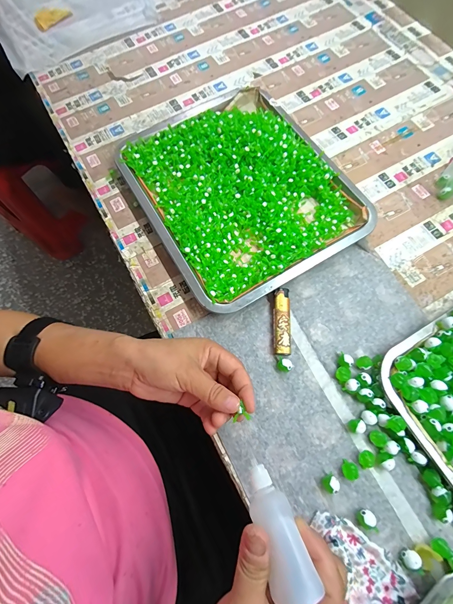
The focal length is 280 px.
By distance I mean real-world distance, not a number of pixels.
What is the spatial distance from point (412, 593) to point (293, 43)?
2.549ft

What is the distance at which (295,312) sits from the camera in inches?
13.43

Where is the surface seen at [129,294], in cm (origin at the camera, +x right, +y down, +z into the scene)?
(-38.0, -3.0, 109.1)

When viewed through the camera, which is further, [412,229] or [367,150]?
[367,150]

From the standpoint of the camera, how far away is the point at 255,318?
0.340m

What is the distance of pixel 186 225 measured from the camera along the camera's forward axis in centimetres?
36.0

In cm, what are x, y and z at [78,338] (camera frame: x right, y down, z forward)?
(-15.3, 3.8, 28.6)

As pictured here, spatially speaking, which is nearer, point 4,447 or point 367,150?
point 4,447

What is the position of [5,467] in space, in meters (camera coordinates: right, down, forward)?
(-0.146, 0.109, 0.183)

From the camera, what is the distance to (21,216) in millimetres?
987

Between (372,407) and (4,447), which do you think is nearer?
(4,447)

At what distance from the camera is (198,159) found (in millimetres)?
401

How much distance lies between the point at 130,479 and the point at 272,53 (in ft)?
2.292

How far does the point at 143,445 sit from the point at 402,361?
12.66 inches

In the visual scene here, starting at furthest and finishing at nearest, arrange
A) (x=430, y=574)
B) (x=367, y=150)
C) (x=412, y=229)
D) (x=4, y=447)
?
1. (x=367, y=150)
2. (x=412, y=229)
3. (x=430, y=574)
4. (x=4, y=447)

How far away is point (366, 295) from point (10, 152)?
1023 mm

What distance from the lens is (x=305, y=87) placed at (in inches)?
18.33

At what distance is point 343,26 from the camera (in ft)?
1.680

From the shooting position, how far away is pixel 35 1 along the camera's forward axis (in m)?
0.586

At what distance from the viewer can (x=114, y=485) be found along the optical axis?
297 millimetres

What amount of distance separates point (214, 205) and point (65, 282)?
97.2cm

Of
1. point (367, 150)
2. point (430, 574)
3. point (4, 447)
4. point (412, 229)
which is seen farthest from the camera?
point (367, 150)

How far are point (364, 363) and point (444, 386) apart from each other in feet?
0.250
